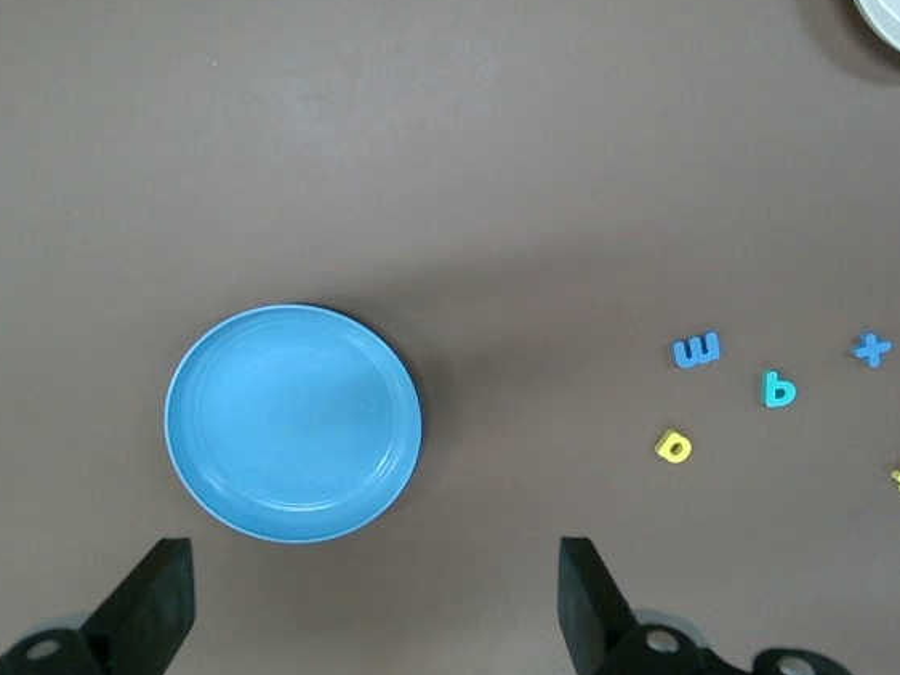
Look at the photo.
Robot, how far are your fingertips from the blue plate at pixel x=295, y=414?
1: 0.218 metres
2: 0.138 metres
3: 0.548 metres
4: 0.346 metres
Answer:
4
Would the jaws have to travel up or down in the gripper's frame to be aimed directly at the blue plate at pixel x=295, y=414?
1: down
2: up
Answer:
1
